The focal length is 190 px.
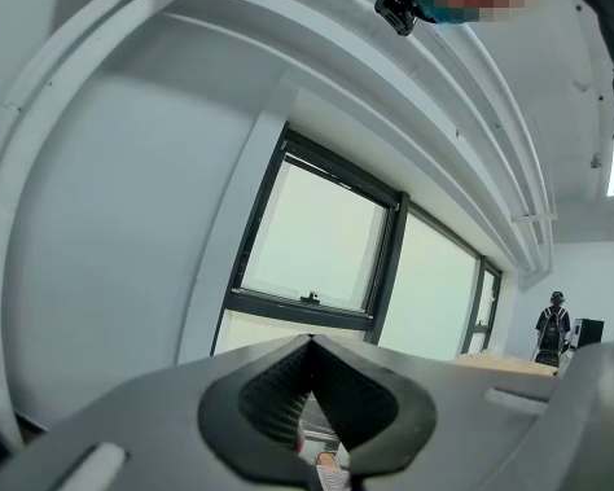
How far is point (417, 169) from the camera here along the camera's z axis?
955 mm

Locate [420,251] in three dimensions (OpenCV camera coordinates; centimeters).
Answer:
(90.0, 5.5, 142.3)

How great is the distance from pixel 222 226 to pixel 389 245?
3.410 feet

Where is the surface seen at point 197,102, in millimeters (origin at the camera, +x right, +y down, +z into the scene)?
(-376, -484, 527)

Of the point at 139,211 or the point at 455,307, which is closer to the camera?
the point at 139,211

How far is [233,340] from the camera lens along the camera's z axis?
2.974ft

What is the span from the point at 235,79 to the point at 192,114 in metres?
0.222

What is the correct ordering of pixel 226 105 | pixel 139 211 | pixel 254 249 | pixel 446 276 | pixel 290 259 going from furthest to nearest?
pixel 446 276, pixel 290 259, pixel 254 249, pixel 226 105, pixel 139 211

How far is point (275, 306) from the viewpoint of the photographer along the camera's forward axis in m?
0.923

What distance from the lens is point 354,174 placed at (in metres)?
1.117

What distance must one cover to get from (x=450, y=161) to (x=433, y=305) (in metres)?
1.192

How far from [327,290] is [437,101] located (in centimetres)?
114.1

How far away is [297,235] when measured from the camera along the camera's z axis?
3.424ft

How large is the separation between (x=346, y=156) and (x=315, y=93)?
444mm

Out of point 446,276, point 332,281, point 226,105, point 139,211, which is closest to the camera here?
point 139,211

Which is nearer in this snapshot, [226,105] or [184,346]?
[184,346]

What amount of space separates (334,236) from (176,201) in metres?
0.831

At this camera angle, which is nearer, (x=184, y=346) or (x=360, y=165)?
(x=184, y=346)

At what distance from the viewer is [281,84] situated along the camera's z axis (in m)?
0.631

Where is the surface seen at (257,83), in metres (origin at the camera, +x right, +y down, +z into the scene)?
(-0.194, -0.618, 0.605)

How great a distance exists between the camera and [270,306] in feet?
2.993

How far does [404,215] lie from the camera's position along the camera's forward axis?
1.252 m

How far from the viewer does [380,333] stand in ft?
3.749
